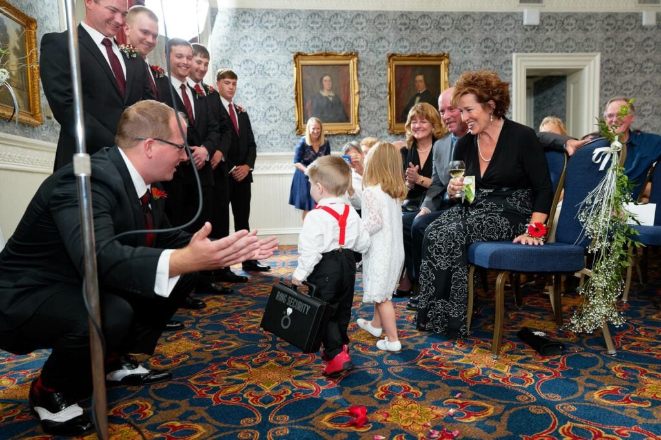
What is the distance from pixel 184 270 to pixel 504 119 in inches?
91.8

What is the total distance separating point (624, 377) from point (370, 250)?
1.36m

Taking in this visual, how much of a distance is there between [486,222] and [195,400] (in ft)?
6.05

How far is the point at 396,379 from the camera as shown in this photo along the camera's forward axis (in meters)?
2.24

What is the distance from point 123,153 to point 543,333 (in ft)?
7.69

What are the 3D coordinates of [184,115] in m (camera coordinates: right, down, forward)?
(-1.14, -0.82, 3.83)

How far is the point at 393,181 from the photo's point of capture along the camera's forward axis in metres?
2.80

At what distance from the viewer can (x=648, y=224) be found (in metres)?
3.50

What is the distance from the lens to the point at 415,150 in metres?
4.25

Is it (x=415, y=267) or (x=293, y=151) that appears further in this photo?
(x=293, y=151)

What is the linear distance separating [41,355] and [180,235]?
46.3 inches

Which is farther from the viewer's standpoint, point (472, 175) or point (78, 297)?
point (472, 175)

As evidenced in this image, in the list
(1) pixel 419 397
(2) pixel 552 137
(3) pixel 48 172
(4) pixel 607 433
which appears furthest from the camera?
(3) pixel 48 172

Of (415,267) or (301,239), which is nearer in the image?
(301,239)

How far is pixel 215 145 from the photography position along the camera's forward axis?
13.6ft

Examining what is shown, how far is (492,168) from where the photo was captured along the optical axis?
2982mm

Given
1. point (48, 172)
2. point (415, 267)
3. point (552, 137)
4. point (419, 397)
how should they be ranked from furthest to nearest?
1. point (48, 172)
2. point (415, 267)
3. point (552, 137)
4. point (419, 397)

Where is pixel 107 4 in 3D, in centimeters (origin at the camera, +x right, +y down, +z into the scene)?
(-126, -122, 277)

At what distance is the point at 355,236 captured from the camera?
2488mm

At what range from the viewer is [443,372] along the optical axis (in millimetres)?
2307

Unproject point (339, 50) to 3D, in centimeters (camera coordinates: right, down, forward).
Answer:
(13, -262, 757)

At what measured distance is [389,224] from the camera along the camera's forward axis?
2783 mm

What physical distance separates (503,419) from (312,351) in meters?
0.82
